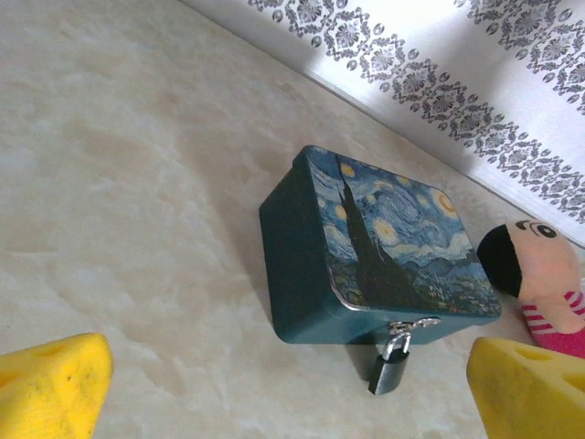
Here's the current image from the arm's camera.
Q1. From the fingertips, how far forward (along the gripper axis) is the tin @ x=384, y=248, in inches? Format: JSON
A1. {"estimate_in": 5.8}

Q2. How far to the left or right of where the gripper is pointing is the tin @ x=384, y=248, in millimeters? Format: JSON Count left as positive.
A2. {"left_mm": -66}

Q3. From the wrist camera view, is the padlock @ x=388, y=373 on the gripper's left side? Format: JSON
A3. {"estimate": false}

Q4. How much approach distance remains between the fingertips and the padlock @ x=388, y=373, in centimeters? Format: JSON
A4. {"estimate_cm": 11.6}

